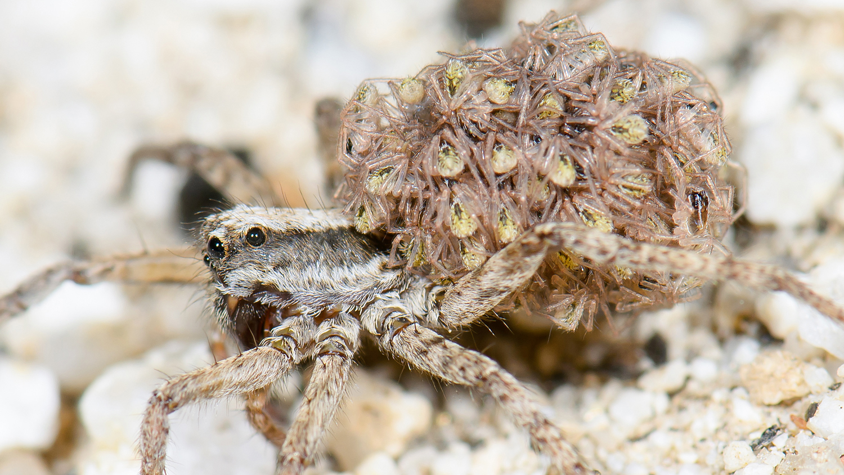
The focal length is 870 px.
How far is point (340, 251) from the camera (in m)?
0.025
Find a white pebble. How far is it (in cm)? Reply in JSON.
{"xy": [376, 420], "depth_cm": 2.6}
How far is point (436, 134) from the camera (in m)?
0.024
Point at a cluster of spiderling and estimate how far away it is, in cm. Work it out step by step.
Position in the image: (540, 165)
Edge pixels: (341, 151), (722, 175)
Apparent size = √((722 - 341)² + (175 - 151)²) = 382 px
Actual size ≈ 1.0 cm
Depth = focal length × actual size / apparent size = 870 × 1.0 / 382 = 2.3 cm
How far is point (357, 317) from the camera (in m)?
0.026
